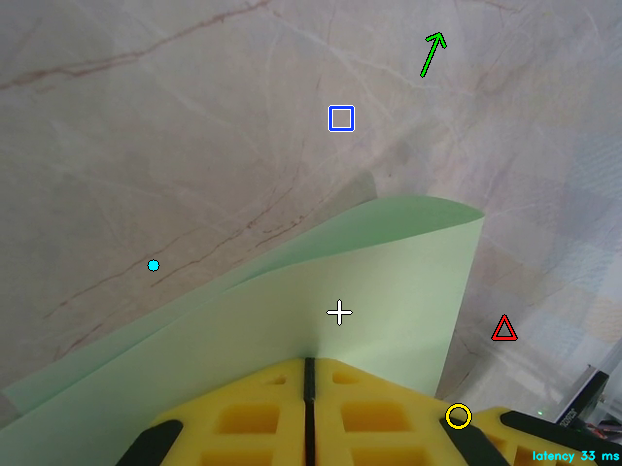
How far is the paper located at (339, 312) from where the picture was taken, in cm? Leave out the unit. 8.7
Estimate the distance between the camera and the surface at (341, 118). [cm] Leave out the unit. 7.1
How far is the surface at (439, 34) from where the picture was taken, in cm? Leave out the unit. 7.8
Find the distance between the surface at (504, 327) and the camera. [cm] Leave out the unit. 17.4
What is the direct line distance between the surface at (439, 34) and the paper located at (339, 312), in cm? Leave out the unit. 6.3
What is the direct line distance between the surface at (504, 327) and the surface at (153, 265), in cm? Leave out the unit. 16.7
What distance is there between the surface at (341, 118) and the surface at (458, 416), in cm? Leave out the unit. 5.5
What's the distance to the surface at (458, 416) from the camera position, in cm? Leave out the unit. 6.3
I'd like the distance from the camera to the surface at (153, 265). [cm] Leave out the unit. 5.9
